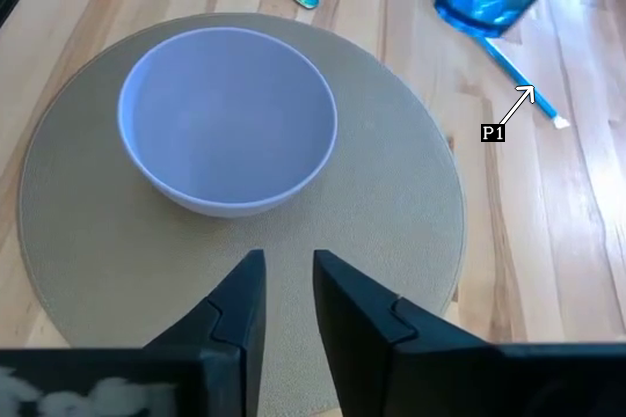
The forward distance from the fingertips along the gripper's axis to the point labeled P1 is 32.4 cm.
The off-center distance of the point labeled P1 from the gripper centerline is 27.9 cm to the right.
